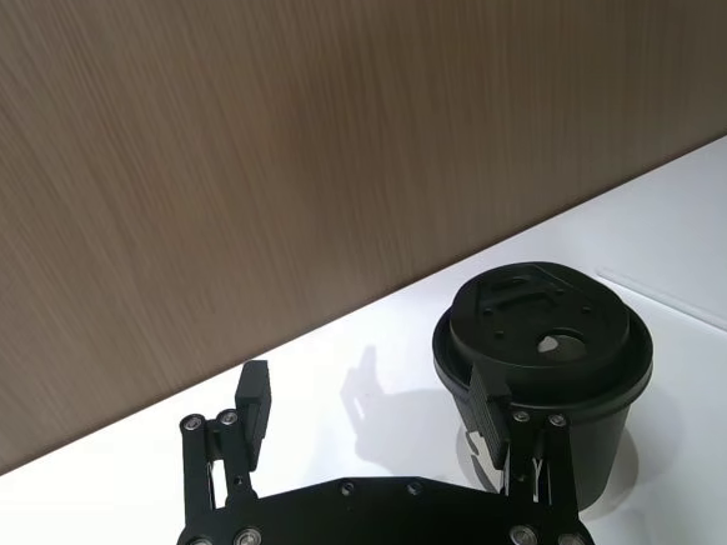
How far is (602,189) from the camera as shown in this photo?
0.532 meters

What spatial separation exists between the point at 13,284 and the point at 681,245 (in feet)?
1.647

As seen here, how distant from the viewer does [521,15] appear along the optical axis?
40.4 cm

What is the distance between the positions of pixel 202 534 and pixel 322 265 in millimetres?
295

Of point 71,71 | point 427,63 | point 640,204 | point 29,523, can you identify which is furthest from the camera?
point 640,204

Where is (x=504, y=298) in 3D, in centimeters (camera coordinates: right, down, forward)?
(6.2, 1.1, 22.0)

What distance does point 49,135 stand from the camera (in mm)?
282

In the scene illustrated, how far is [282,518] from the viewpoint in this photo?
0.120 metres

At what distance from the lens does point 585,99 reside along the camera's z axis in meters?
0.471

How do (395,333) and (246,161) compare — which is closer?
(246,161)

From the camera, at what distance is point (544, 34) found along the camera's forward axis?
42.1cm

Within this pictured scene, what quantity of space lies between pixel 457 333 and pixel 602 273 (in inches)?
9.95

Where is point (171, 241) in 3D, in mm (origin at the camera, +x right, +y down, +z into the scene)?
(-133, -21, 338)

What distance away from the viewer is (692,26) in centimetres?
50.0

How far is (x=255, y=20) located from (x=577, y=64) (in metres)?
0.300

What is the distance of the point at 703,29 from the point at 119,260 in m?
0.597

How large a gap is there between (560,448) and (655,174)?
1.633 feet

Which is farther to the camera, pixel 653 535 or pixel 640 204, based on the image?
pixel 640 204

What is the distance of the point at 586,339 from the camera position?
0.620 ft

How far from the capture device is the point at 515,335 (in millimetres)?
198

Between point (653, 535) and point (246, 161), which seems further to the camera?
point (246, 161)

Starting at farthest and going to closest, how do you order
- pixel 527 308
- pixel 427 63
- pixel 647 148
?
pixel 647 148, pixel 427 63, pixel 527 308

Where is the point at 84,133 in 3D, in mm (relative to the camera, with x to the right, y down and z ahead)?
(-168, -84, 290)
